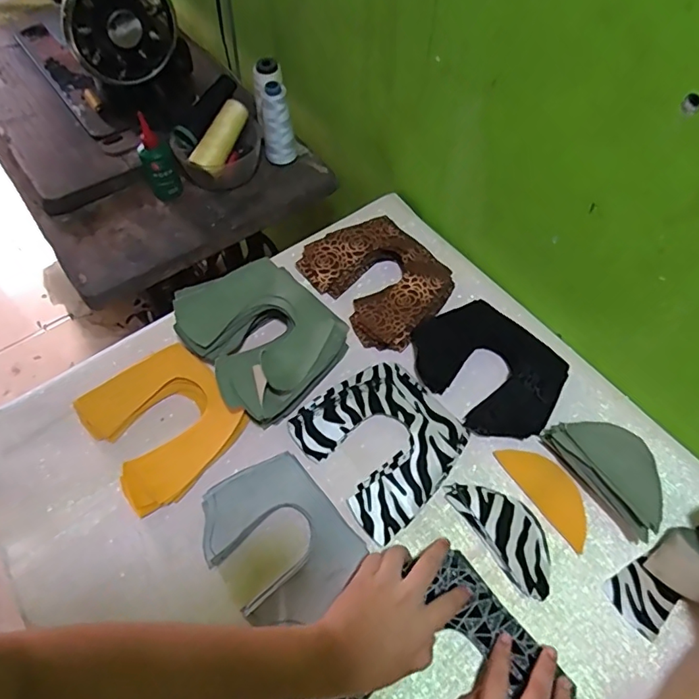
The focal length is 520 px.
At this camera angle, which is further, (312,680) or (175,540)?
(175,540)

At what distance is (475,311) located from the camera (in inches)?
23.28

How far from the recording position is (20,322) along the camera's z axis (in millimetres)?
1460

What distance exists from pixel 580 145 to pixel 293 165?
1.419 feet

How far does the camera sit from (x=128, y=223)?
716mm

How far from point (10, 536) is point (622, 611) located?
0.572m

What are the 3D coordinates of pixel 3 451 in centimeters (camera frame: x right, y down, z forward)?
(-36.0, 10.6, 53.6)

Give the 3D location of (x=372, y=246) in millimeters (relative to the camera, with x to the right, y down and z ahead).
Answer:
(28, -128, 640)

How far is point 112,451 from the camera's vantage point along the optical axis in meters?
0.538

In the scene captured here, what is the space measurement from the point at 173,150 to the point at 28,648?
0.603 metres

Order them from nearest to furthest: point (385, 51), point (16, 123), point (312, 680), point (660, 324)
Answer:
point (312, 680) → point (660, 324) → point (385, 51) → point (16, 123)

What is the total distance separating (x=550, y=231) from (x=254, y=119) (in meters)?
0.472

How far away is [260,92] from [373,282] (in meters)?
0.308

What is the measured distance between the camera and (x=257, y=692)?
0.335 m

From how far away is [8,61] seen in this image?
2.848ft

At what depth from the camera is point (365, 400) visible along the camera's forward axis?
0.552 m

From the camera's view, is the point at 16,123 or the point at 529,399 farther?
the point at 16,123

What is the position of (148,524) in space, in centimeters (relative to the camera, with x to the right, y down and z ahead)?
(-19.4, 16.9, 49.8)

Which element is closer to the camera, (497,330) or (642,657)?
(642,657)

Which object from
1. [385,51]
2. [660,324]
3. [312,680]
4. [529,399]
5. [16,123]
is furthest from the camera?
[16,123]

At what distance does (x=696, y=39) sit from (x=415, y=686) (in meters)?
0.527

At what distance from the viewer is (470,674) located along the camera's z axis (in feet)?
1.423

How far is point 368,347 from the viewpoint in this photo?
0.605 metres
